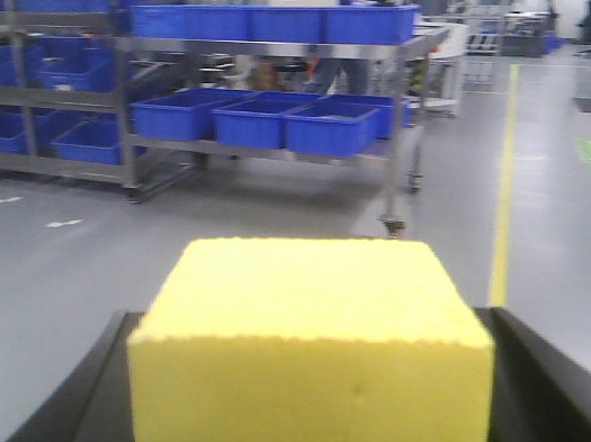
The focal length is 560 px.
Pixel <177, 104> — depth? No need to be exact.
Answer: approximately 3.0 m
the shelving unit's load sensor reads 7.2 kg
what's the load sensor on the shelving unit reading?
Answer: it's reading 7.2 kg.
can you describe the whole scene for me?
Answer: a big plain yellow block fills the lower middle of the view, with dark shapes on either side of it. behind it is a smooth grey floor with a yellow stripe running along the right. further back there are metal shelves loaded with blue bins.
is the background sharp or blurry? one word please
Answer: blurry
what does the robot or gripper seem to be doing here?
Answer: it seems to be holding or handling a yellow block right in front of the camera.
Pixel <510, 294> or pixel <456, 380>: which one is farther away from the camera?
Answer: pixel <510, 294>
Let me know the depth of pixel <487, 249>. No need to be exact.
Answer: approximately 2.4 m
